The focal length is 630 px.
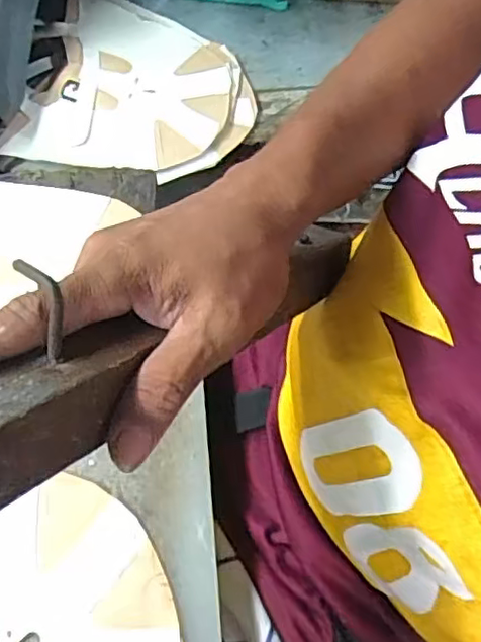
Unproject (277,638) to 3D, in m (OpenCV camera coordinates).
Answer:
(0.023, 0.210, 0.454)

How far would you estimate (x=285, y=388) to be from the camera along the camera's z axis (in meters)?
0.445

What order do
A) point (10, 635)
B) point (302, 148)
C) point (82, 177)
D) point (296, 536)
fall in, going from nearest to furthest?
1. point (302, 148)
2. point (10, 635)
3. point (296, 536)
4. point (82, 177)

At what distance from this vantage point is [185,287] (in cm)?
26.6

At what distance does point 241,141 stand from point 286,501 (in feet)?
1.319

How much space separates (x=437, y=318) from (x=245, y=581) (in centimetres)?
24.1

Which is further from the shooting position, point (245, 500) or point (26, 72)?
point (26, 72)

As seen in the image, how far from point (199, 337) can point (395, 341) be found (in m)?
0.143

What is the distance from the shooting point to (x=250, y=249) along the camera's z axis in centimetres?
28.0

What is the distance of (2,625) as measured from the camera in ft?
1.346

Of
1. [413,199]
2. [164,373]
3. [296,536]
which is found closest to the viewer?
[164,373]

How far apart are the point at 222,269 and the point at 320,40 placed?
62.0 centimetres

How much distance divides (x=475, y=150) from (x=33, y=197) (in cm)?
37.3

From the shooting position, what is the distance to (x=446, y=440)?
0.326m

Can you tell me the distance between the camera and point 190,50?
72.7 centimetres

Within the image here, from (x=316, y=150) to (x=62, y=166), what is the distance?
1.362 feet

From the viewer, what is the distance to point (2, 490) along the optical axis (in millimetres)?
222

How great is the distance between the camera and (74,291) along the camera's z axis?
0.826ft

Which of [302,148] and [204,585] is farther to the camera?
[204,585]

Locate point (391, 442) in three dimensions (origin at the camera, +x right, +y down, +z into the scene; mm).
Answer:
(78, 62, 348)

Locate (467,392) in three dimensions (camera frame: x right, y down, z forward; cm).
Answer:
(10.8, 3.3, 32.1)

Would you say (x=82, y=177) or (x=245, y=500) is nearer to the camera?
(x=245, y=500)

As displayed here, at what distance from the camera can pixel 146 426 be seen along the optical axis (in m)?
0.257
